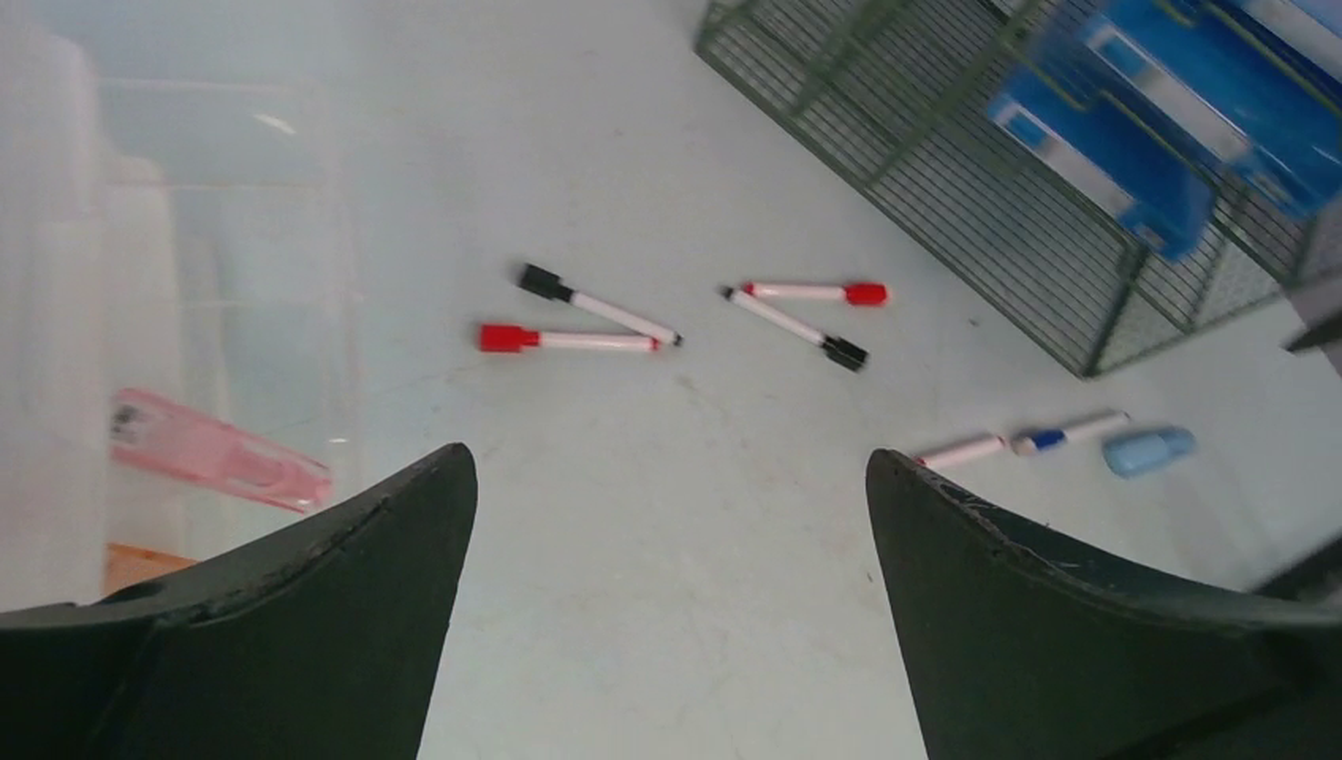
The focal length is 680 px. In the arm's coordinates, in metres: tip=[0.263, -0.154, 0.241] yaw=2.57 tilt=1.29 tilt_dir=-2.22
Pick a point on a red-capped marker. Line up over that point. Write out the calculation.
Red-capped marker: at (864, 293)
Going straight down, the gripper lands at: (546, 580)
Offset right in the picture: about 0.203 m
Offset up in the picture: about 0.196 m
Picture right, in the arm's axes = (cos(yaw), sin(yaw)) = (cos(2.57), sin(2.57)) = (-0.841, 0.541)
Picture up, in the arm's axes = (-sin(yaw), cos(yaw)) = (-0.541, -0.841)
Move = offset right * picture right + offset up * picture up = 0.203 * (-0.841, 0.541) + 0.196 * (-0.541, -0.841) = (-0.277, -0.055) m
Goal = tip + move = (0.263, -0.154) + (-0.277, -0.055) = (-0.014, -0.209) m
Length of the move = sqrt((-0.277)^2 + (-0.055)^2) = 0.282 m
Lined up to begin with (within 0.02 m)? 0.282 >= 0.02, so no
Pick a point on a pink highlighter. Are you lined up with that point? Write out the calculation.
Pink highlighter: at (174, 442)
Going straight down, the gripper lands at: (546, 580)
Offset right in the picture: about -0.149 m
Offset up in the picture: about 0.035 m
Picture right, in the arm's axes = (cos(yaw), sin(yaw)) = (cos(2.57), sin(2.57)) = (-0.841, 0.541)
Picture up, in the arm's axes = (-sin(yaw), cos(yaw)) = (-0.541, -0.841)
Move = offset right * picture right + offset up * picture up = -0.149 * (-0.841, 0.541) + 0.035 * (-0.541, -0.841) = (0.106, -0.110) m
Goal = tip + move = (0.263, -0.154) + (0.106, -0.110) = (0.369, -0.264) m
Length of the move = sqrt(0.106^2 + (-0.110)^2) = 0.153 m
Lined up (within 0.02 m)? 0.153 >= 0.02, so no
